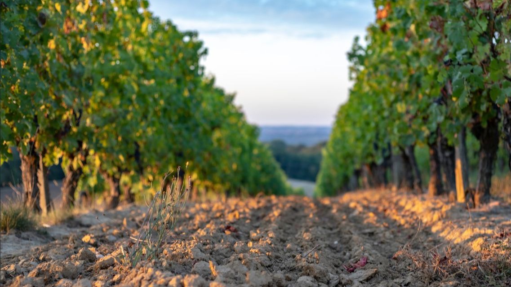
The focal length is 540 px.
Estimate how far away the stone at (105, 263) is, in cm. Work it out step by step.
Edge pixels: (95, 267), (114, 258)
True size ≈ 20.1 cm
Size in pixels = √((114 - 95)² + (267 - 258)²) = 21 px
Depth = focal length × true size / size in pixels = 540 × 20.1 / 21 = 516.9 cm
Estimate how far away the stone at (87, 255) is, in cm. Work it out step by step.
Edge pixels: (76, 255), (96, 255)
True size ≈ 19.7 cm
Size in pixels = 96 - 76 = 20 px
Depth = focal length × true size / size in pixels = 540 × 19.7 / 20 = 531.9 cm
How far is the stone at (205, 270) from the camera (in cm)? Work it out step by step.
Edge pixels: (191, 270), (215, 270)
True size ≈ 20.3 cm
Size in pixels = 215 - 191 = 24 px
Depth = focal length × true size / size in pixels = 540 × 20.3 / 24 = 456.8 cm
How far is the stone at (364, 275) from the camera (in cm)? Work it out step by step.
Edge pixels: (347, 275), (375, 274)
True size ≈ 26.5 cm
Size in pixels = √((375 - 347)² + (275 - 274)²) = 28 px
Depth = focal length × true size / size in pixels = 540 × 26.5 / 28 = 511.1 cm
